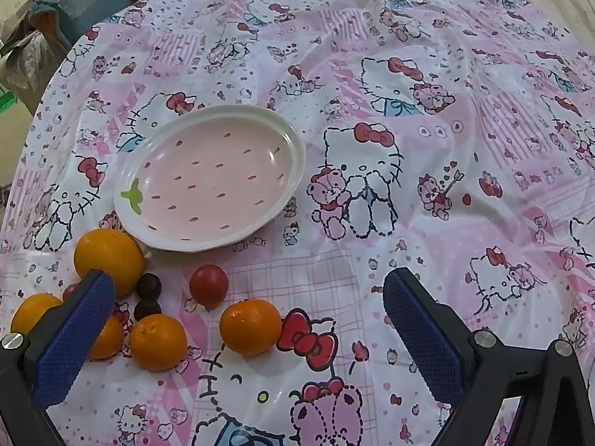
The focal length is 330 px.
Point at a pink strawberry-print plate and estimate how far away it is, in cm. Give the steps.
Position in the image: (210, 176)
Edge pixels: (124, 225), (296, 132)
Size in pixels = sqrt((296 - 124)^2 + (225 - 132)^2) = 196 px
Real size: about 19.3 cm
Depth = focal length * real size / size in pixels = 330 * 19.3 / 196 = 32.5 cm
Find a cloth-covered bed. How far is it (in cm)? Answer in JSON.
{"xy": [473, 145], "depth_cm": 27.5}
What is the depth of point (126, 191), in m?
0.324
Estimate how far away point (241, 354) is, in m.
0.208
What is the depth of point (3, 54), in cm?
79.1
